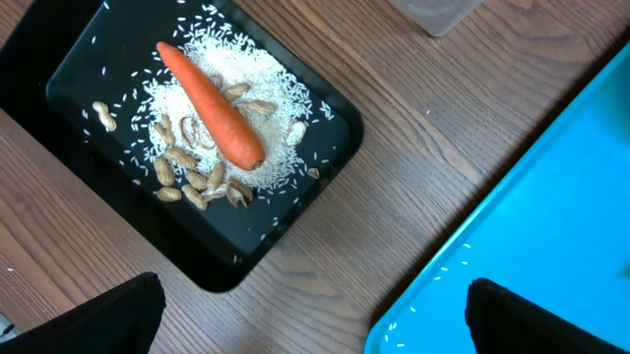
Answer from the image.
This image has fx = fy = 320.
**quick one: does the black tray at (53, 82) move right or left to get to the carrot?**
right

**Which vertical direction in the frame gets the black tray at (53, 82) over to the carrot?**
down

